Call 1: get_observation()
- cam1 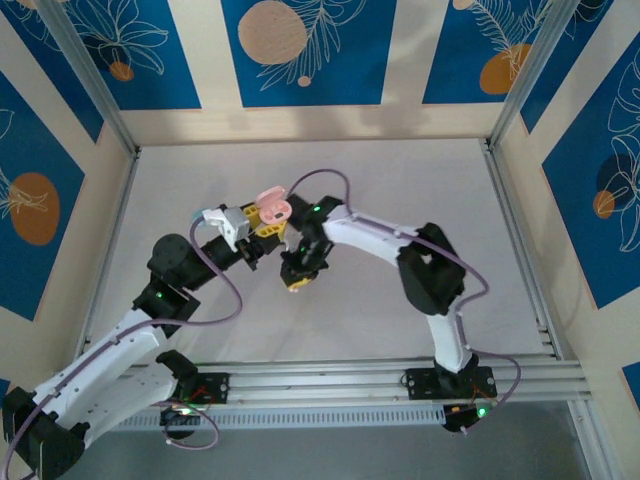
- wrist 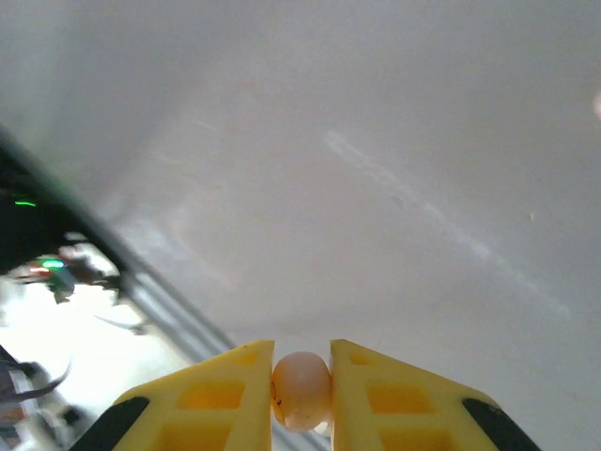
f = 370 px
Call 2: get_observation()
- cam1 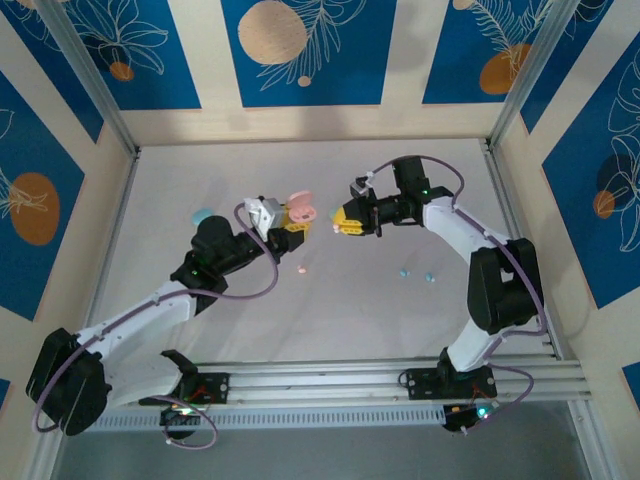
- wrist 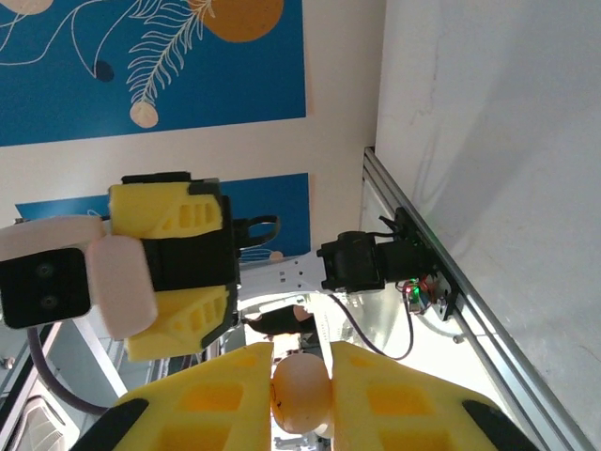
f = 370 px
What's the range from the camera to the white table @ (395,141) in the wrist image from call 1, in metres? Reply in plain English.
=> Its depth is about 0.133 m.
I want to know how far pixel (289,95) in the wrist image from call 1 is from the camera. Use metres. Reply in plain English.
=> It's roughly 0.148 m from the lens.
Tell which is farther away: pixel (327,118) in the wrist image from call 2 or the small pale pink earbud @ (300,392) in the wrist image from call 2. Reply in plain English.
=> That would be pixel (327,118) in the wrist image from call 2.
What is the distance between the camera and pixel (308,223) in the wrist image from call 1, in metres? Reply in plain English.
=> About 0.172 m.
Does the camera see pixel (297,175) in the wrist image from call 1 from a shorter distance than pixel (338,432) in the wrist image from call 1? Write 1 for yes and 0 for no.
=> 0
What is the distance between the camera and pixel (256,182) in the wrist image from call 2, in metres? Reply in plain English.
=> 0.801 m from the camera.
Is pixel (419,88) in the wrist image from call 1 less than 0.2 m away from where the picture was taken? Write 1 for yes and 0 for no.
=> 1
